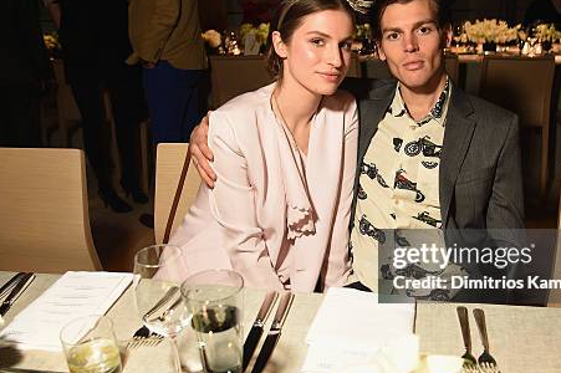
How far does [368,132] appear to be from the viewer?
1.84m

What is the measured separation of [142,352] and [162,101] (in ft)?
9.30

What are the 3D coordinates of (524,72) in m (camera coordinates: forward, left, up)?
(3.53, -1.59, 0.74)

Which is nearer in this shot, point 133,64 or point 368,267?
point 368,267

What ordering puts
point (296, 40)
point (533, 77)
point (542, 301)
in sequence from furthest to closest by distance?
1. point (533, 77)
2. point (542, 301)
3. point (296, 40)

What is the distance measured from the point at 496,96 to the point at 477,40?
91 cm

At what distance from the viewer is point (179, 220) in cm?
205

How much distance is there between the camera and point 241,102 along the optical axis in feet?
5.88

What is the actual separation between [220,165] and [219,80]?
2428mm

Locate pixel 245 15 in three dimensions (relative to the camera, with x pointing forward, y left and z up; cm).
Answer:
(603, 37, 185)

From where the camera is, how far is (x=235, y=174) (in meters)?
1.72

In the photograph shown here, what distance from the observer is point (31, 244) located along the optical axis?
2.05 m

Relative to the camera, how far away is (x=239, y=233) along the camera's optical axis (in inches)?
67.7

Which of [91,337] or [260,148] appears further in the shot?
[260,148]

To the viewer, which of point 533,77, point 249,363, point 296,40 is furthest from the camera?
point 533,77

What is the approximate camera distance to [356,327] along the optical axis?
3.86 ft

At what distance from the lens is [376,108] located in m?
1.86

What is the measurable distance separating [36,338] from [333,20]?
115 centimetres

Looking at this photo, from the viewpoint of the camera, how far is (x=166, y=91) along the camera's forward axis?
12.4 feet

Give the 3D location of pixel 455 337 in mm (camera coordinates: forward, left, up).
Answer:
(1161, -372, -320)

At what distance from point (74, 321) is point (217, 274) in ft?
0.99

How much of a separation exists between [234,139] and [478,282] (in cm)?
98

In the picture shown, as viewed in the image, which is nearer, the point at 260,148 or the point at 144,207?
the point at 260,148
